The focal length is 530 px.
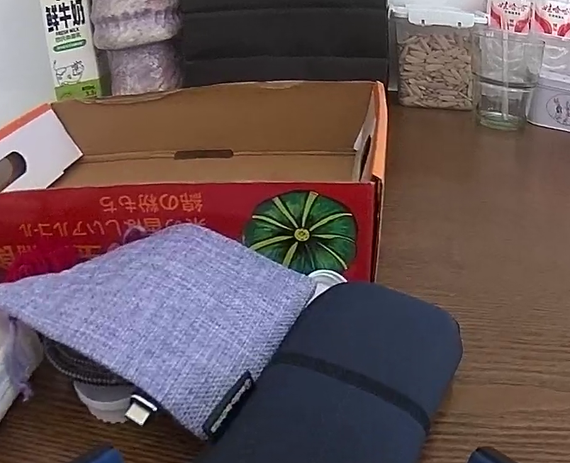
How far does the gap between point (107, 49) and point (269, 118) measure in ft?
1.086

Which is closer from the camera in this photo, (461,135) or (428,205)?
(428,205)

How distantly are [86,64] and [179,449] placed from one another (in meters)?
0.661

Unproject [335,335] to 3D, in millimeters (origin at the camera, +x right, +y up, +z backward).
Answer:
(21, -43, -215)

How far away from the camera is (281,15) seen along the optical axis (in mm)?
615

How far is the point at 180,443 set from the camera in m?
0.208

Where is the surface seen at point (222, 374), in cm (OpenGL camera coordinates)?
(-2.5, -5.7, -20.4)

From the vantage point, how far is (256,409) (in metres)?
0.183

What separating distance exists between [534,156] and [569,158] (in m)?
0.043

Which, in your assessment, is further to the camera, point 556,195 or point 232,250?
point 556,195

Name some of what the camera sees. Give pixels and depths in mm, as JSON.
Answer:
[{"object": "box", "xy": [154, 218], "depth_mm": 276}, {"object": "navy zip pouch", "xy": [332, 423], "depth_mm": 175}, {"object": "purple fabric pouch", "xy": [161, 317], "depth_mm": 211}]

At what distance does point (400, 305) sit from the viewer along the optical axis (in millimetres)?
234

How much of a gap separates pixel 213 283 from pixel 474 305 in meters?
0.148

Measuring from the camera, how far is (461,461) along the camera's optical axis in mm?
191

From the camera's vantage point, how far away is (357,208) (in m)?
0.254

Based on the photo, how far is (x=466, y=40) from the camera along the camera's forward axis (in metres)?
0.585

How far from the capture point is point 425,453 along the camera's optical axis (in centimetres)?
19.6

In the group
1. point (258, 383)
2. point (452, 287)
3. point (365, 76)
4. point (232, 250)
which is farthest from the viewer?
point (365, 76)
